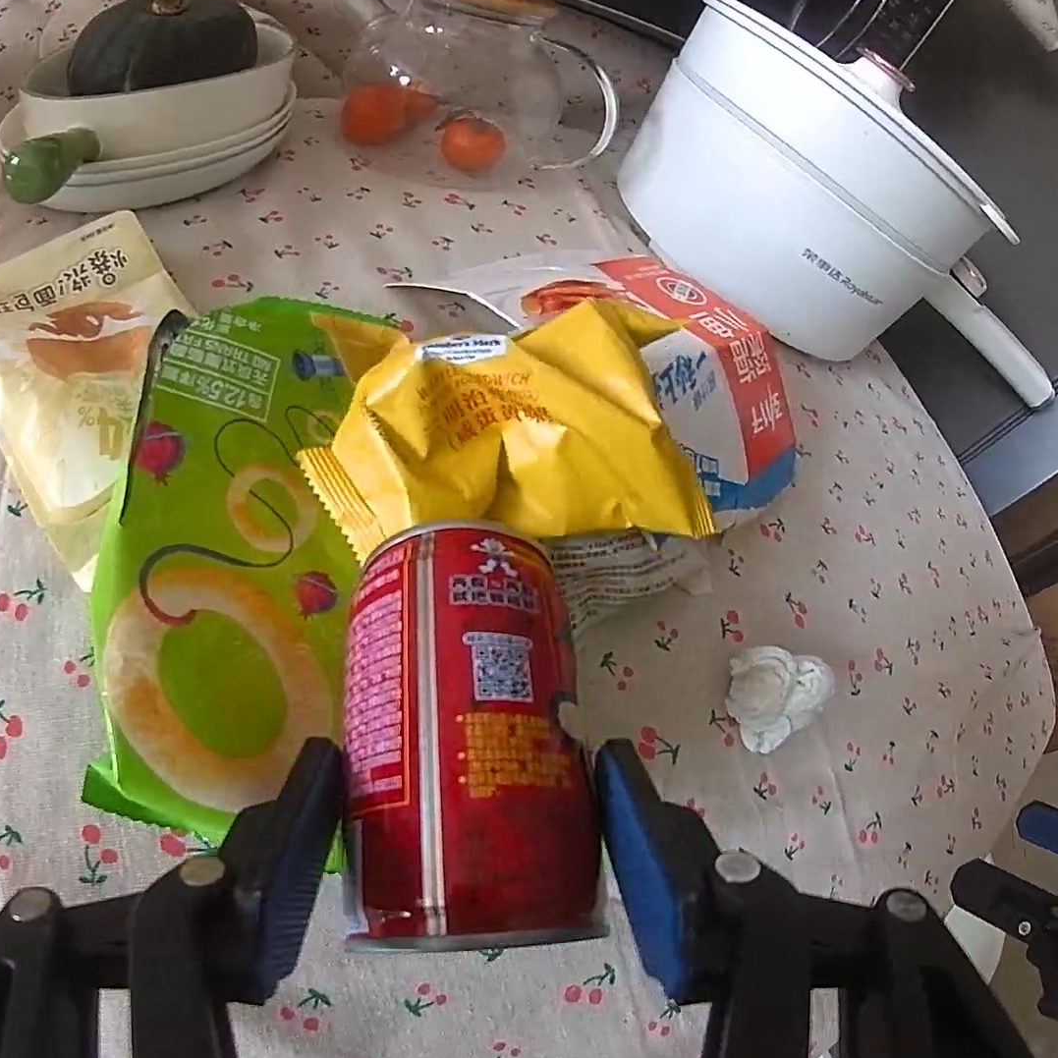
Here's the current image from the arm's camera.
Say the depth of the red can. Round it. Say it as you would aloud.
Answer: Ten centimetres.
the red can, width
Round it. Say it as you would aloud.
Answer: Four centimetres.
